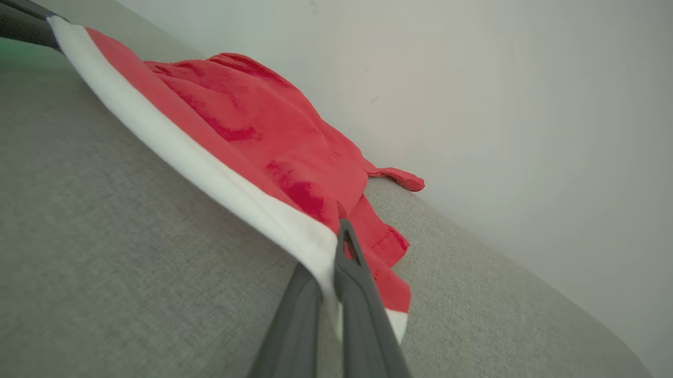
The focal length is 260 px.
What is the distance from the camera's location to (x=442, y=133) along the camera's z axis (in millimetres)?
393

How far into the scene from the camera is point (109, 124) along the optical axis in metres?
0.181

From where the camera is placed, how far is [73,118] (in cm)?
17.4

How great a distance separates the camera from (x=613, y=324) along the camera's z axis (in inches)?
15.51

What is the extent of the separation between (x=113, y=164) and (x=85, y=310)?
9.4 cm

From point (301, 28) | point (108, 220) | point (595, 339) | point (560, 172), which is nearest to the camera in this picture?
point (108, 220)

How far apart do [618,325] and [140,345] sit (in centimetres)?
63.4

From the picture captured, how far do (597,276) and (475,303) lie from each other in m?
0.330

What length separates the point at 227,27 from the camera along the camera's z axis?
19.34 inches

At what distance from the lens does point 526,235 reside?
0.402 metres

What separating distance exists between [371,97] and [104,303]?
40.2 centimetres

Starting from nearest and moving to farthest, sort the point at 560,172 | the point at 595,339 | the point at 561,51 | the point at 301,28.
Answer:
the point at 595,339 < the point at 561,51 < the point at 560,172 < the point at 301,28

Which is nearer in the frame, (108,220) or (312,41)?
(108,220)

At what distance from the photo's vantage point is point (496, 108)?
1.123ft

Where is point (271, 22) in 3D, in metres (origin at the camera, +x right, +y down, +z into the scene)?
(-0.109, -0.287, 0.442)

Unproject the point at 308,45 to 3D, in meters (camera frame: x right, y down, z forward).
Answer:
(-0.043, -0.239, 0.432)

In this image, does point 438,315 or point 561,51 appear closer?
point 438,315

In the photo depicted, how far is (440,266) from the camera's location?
0.226 metres

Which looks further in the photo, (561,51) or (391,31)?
(391,31)

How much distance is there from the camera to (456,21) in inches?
12.55

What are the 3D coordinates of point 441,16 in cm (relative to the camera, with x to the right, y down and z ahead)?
(13.6, -21.9, 32.3)

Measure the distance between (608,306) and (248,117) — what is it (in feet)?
1.942

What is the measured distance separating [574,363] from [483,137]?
0.274 meters
